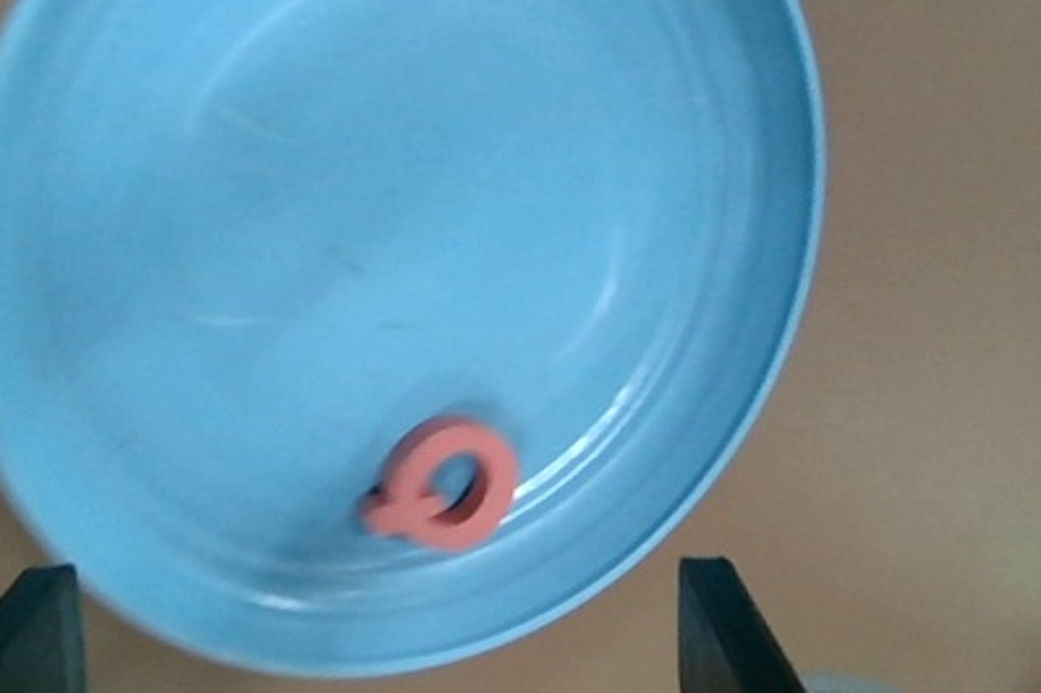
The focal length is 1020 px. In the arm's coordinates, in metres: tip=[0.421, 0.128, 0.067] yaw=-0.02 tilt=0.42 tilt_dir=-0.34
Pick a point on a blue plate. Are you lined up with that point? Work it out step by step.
Blue plate: at (262, 103)
Where the gripper would land: (278, 414)
Error right in the picture ≈ 0.001 m
Error up in the picture ≈ 0.069 m
Picture right, in the arm's axes = (cos(yaw), sin(yaw)) = (cos(-0.02), sin(-0.02)) = (1.000, -0.020)
Picture up, in the arm's axes = (-sin(yaw), cos(yaw)) = (0.020, 1.000)
Move = error right * picture right + error up * picture up = 0.001 * (1.000, -0.020) + 0.069 * (0.020, 1.000) = (0.002, 0.069) m
New position = tip + move = (0.421, 0.128) + (0.002, 0.069) = (0.423, 0.197) m
Distance to move = sqrt(0.002^2 + 0.069^2) = 0.069 m
Lined up (within 0.02 m)? 0.069 >= 0.02, so no
